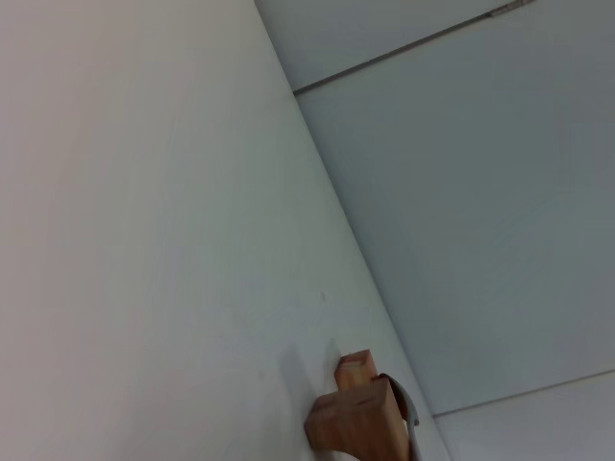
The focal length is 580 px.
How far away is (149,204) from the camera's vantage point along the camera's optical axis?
0.476 ft

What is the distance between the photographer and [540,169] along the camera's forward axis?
0.490 metres

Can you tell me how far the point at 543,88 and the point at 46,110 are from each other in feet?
1.390

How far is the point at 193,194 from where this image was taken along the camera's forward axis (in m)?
0.176

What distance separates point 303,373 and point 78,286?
0.128m

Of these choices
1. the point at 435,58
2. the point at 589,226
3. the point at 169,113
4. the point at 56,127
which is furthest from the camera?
the point at 589,226

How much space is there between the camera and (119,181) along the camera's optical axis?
134 millimetres

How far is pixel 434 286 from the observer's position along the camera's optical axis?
22.00 inches

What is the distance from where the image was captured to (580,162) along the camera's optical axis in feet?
1.596

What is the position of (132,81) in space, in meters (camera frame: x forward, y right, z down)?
(0.161, -0.046, -0.041)

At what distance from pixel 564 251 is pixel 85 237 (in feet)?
1.646

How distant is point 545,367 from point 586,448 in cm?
14.2

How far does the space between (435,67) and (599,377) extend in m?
0.378

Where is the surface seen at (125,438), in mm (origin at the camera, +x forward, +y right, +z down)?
(105, -31, 36)

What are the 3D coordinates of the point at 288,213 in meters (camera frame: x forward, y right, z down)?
(0.293, -0.006, -0.010)

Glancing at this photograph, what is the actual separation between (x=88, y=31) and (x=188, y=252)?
60mm

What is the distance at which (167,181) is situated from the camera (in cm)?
16.0

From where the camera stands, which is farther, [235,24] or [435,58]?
[435,58]

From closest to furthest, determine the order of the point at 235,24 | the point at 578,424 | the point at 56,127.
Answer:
the point at 56,127 → the point at 235,24 → the point at 578,424

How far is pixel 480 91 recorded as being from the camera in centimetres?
45.9

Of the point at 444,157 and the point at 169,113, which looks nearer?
the point at 169,113

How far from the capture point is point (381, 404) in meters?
0.191

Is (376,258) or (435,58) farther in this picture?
(376,258)
